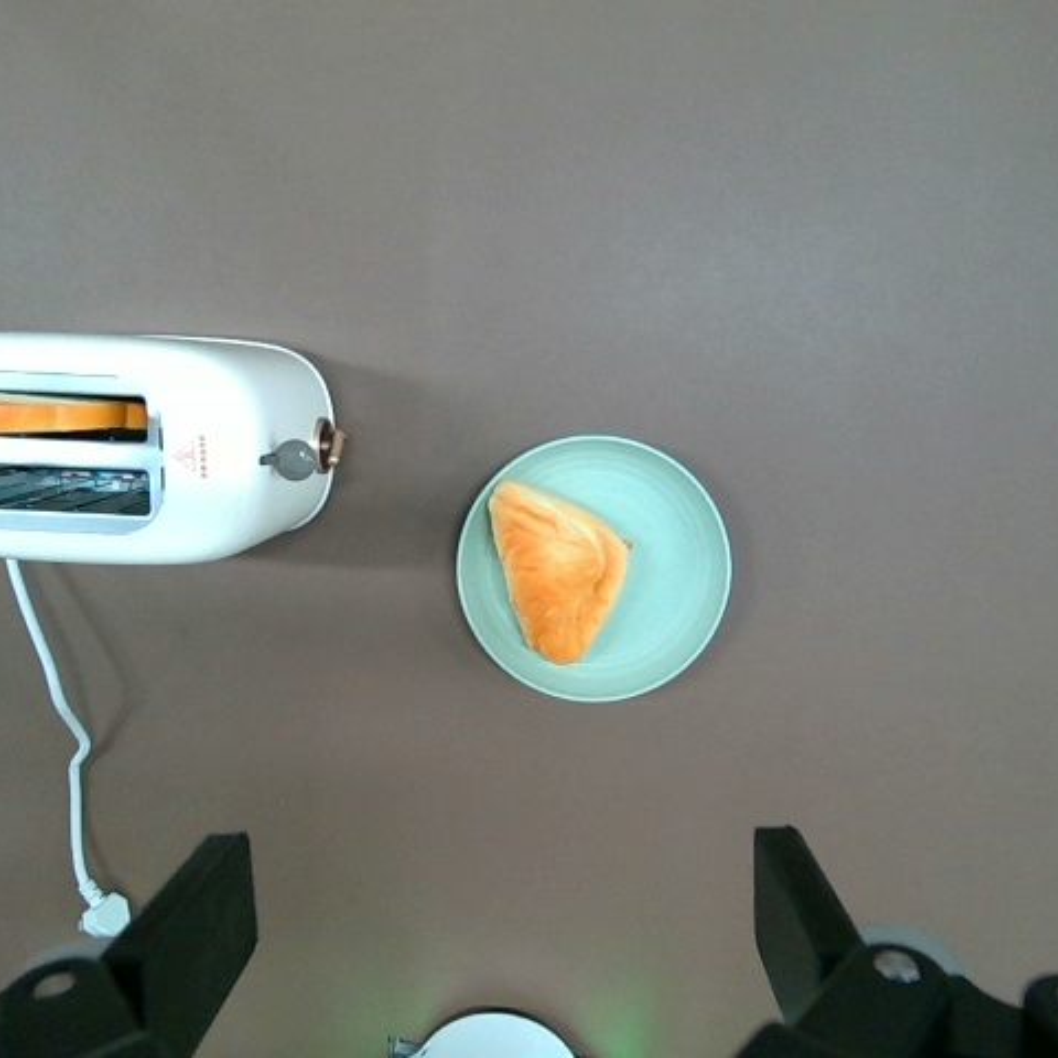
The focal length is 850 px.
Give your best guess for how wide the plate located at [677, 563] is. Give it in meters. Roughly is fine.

0.20 meters.

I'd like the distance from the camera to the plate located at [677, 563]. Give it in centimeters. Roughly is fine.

63 centimeters.

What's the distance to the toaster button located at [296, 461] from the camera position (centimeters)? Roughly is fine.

49 centimeters.

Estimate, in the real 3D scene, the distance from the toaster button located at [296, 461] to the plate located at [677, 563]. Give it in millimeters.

284 millimeters.

